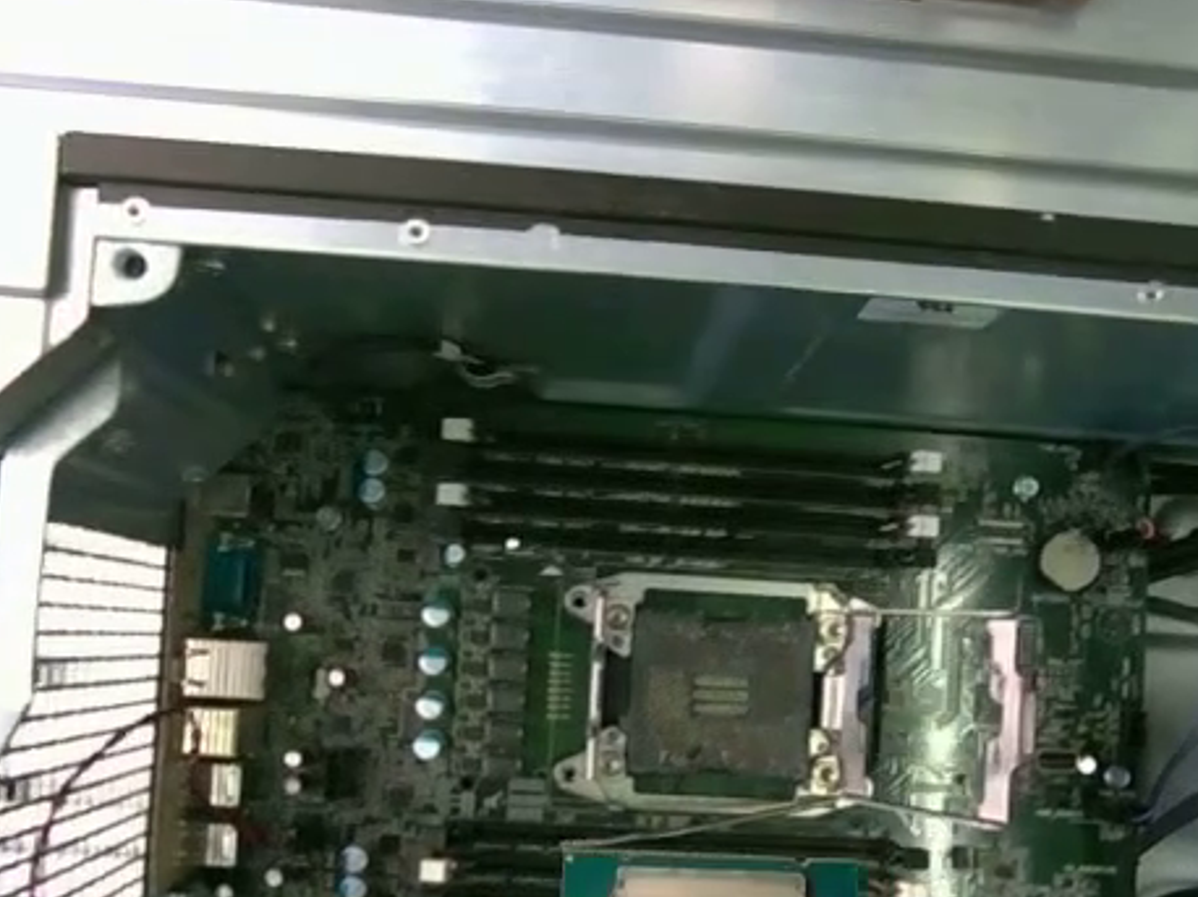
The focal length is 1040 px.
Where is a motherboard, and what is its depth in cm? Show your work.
Location: (553, 626)
Edges: (240, 749), (1137, 746)
Span in the image = √((1137 - 240)² + (749 - 746)²) = 897 px
Real span ≈ 28.9 cm
Depth = focal length · real span / span in the image = 1040 · 28.9 / 897 = 33.5 cm
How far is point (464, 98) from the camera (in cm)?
35.8
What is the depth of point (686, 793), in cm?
33.3
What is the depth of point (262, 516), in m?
0.328
